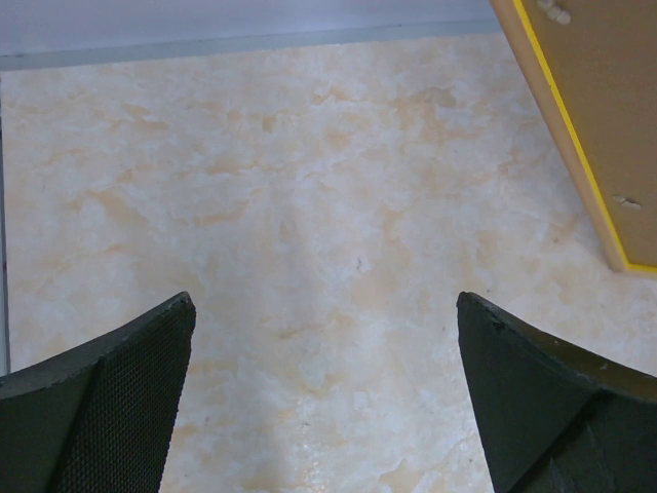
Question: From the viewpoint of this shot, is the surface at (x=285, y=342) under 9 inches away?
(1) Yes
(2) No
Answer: 2

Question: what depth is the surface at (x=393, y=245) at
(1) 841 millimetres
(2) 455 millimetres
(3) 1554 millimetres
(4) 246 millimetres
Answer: 2

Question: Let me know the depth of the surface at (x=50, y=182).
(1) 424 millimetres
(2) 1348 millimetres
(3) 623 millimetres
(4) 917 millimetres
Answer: 1

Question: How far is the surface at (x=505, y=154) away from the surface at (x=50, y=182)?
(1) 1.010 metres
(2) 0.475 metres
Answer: 2

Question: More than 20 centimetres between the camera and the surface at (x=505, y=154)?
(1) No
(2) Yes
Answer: 2

